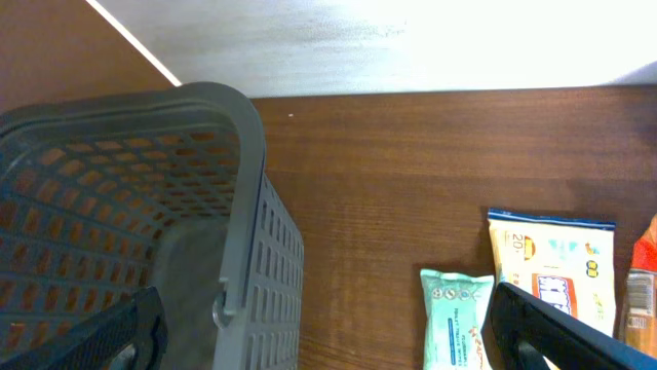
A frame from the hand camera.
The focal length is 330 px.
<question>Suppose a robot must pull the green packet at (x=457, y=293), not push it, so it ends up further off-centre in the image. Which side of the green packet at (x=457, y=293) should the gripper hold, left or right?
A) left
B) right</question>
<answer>B</answer>
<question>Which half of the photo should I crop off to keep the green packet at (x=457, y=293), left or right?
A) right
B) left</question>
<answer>B</answer>
